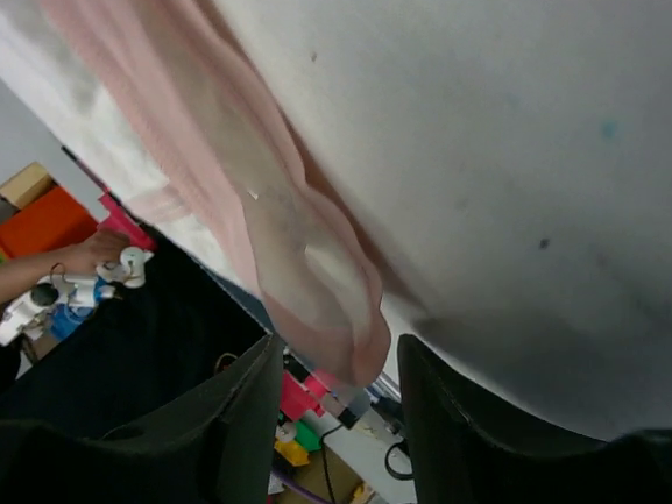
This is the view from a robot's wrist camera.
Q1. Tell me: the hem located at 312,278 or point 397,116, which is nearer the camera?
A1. Point 397,116.

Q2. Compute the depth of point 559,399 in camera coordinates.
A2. 4.2 inches.

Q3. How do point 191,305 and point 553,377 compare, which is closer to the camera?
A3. Point 553,377.

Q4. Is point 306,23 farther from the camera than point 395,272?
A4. No.

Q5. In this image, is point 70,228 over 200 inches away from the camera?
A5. No.

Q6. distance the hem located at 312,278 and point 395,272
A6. 0.9 inches.

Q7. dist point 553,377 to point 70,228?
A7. 87.6 inches.

